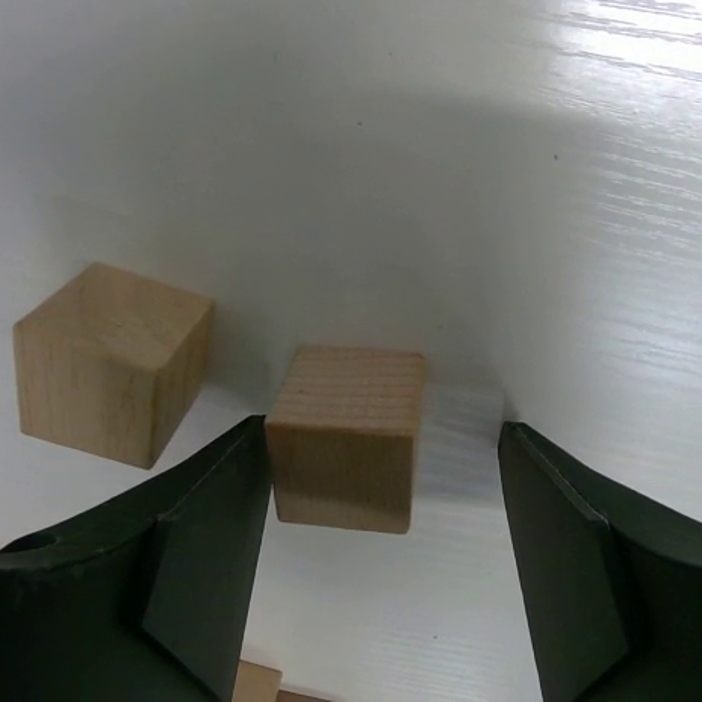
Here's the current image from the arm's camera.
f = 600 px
0.023 m wide hole, the small tan block located at (112, 353) pass or not
Return a boolean.
Answer: false
Estimate how far from the lens the small tan block located at (112, 353) is.
Answer: roughly 0.114 m
